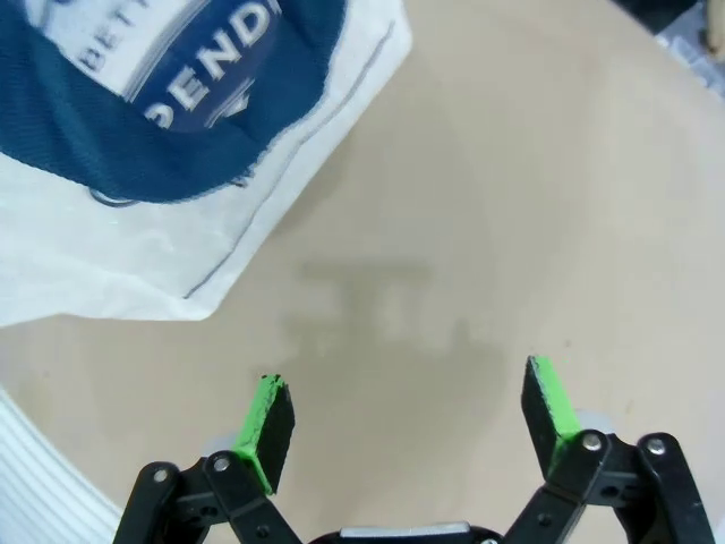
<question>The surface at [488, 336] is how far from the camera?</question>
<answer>25.9cm</answer>
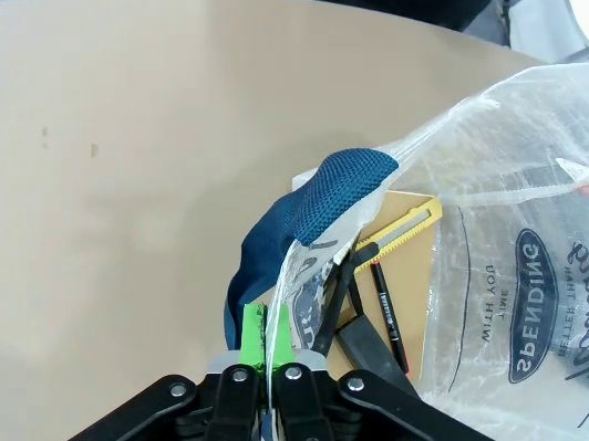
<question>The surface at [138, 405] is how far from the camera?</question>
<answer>9.1cm</answer>
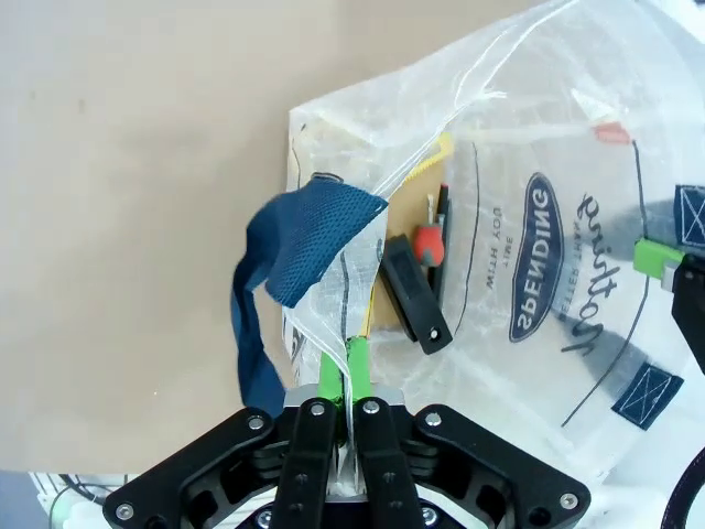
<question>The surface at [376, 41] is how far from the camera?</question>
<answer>36.0cm</answer>
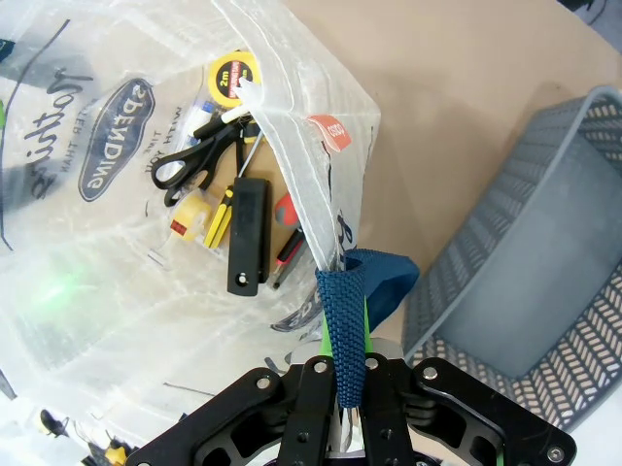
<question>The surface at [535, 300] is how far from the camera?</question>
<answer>35.6cm</answer>
